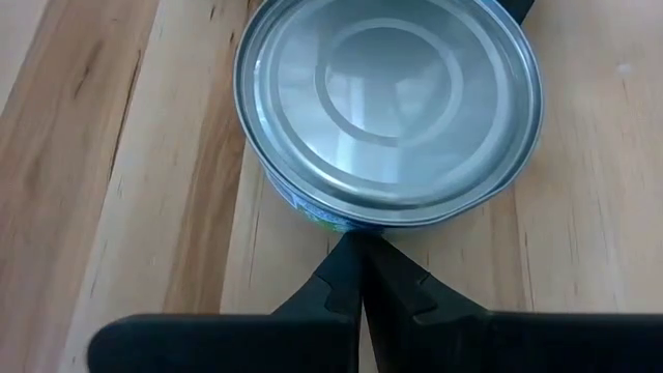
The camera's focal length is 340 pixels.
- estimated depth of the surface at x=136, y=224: 11.0 cm
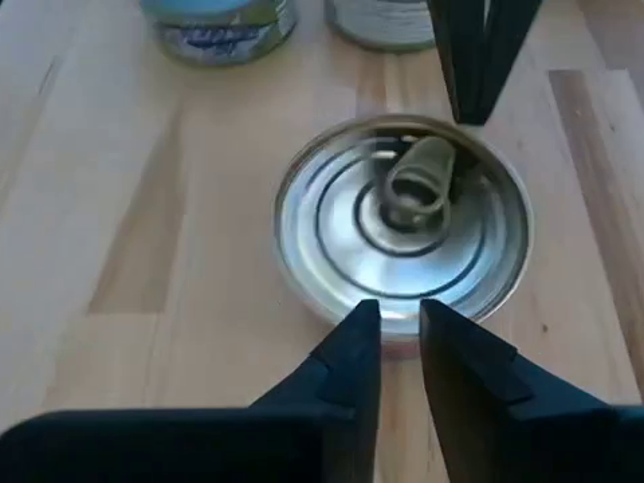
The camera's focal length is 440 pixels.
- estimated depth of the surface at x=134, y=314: 18.2 cm
